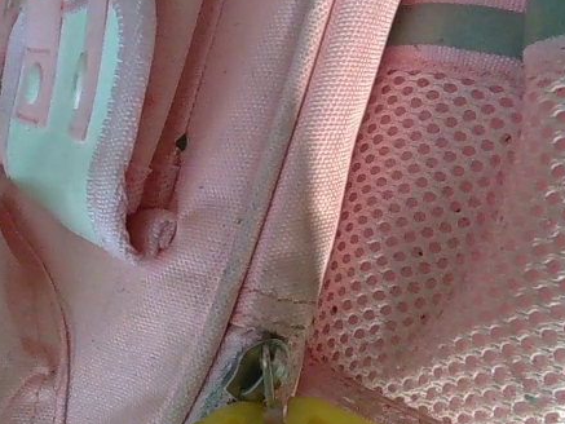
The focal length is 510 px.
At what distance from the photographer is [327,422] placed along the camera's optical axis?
7.8cm

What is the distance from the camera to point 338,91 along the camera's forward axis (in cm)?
10.2

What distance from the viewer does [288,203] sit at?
4.09 inches

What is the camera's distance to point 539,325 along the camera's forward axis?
3.89 inches

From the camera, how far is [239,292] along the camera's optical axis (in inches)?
4.20

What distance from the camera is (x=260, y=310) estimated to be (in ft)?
0.350

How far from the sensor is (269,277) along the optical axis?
106 millimetres

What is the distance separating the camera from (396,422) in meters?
0.112

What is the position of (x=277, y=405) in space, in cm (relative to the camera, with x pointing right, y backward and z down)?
(-0.1, -8.3, 3.2)

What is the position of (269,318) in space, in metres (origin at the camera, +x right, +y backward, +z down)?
(-0.003, -0.107, 0.023)

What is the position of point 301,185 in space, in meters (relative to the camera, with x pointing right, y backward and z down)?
(0.004, -0.103, -0.005)

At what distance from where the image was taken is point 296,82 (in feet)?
0.333
